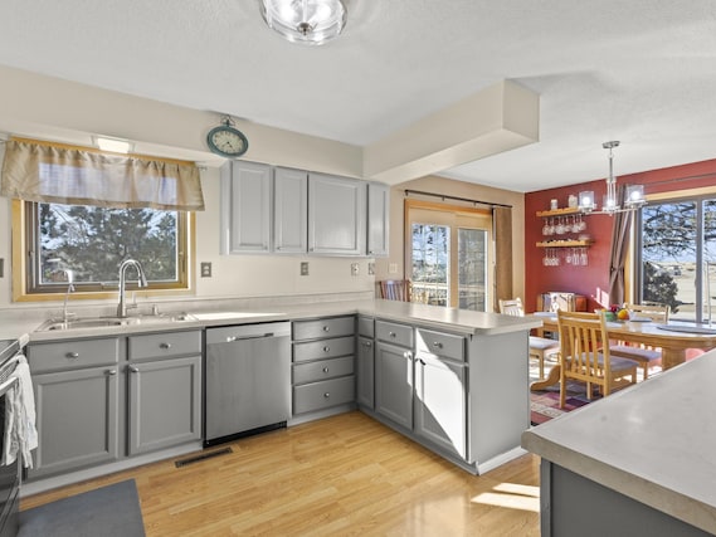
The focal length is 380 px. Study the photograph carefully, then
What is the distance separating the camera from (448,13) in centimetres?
178

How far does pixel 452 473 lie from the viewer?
89.6 inches

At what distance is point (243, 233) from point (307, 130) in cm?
106

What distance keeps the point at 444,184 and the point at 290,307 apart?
107 inches

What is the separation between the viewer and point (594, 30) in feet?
6.22

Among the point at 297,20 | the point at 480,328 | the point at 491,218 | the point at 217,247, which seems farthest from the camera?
the point at 491,218

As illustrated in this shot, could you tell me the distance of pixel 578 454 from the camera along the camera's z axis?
67 cm

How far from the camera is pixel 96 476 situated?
7.31ft

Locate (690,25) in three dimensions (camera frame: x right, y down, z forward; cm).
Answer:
(162, -119, 185)

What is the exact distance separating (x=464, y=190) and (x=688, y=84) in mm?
2784

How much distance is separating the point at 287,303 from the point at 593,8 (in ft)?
9.43

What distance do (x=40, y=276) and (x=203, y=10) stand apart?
204cm

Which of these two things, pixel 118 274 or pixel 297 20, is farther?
pixel 118 274

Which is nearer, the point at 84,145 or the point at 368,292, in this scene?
the point at 84,145

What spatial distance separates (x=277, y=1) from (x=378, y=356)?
2.29 m

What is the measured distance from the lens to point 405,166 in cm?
328

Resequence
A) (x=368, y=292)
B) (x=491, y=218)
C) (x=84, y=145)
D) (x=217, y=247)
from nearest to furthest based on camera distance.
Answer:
(x=84, y=145) < (x=217, y=247) < (x=368, y=292) < (x=491, y=218)

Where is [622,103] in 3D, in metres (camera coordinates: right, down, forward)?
(1.90, -1.19, 2.73)

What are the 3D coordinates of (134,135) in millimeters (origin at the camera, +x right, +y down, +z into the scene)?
(-1524, -908, 2598)

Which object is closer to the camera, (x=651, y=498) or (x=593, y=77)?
(x=651, y=498)

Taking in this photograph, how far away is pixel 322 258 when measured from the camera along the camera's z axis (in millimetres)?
3707

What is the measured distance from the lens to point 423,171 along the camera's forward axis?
3.45 metres

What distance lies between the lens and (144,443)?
2.32 metres
